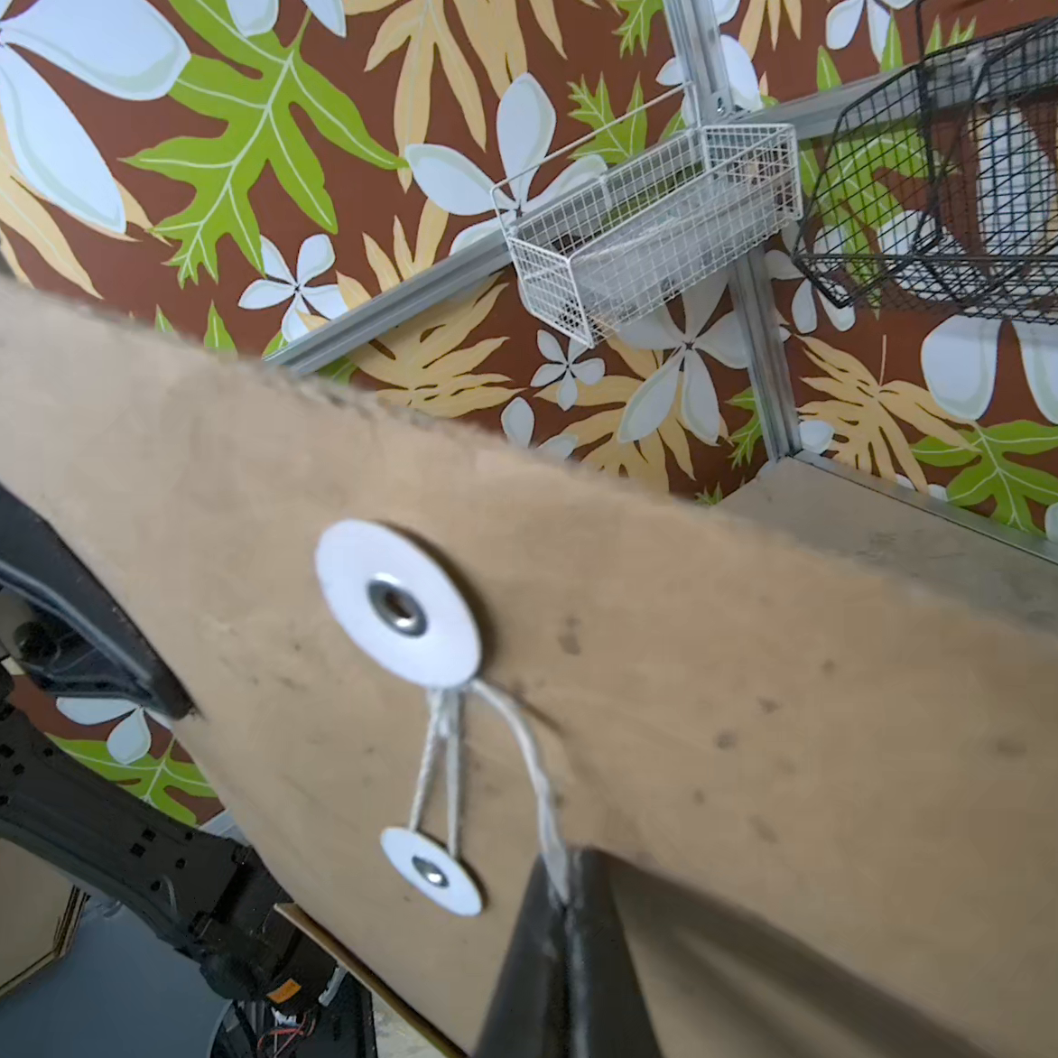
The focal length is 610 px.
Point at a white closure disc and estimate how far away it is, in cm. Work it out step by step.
Location: (398, 607)
Edges: (324, 531), (471, 678)
Apparent size = √((471 - 324)² + (678 - 531)²) = 208 px
True size ≈ 2.5 cm
Depth = focal length · true size / apparent size = 610 · 2.5 / 208 = 7.3 cm
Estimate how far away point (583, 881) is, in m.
0.085
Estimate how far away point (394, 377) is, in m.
0.676
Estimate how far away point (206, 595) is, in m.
0.100
